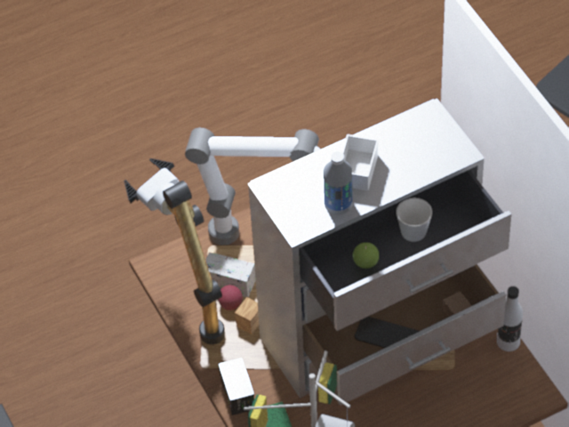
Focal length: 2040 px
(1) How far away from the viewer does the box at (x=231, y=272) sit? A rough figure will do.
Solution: The camera sees the box at (x=231, y=272) at a depth of 5.4 m.
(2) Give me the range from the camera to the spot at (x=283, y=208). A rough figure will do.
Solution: From the viewpoint of this photo, the spot at (x=283, y=208) is 4.8 m away.
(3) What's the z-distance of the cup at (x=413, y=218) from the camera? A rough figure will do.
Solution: The picture puts the cup at (x=413, y=218) at a depth of 5.0 m.
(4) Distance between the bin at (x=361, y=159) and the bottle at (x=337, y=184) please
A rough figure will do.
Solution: The bin at (x=361, y=159) and the bottle at (x=337, y=184) sit about 0.2 m from each other.
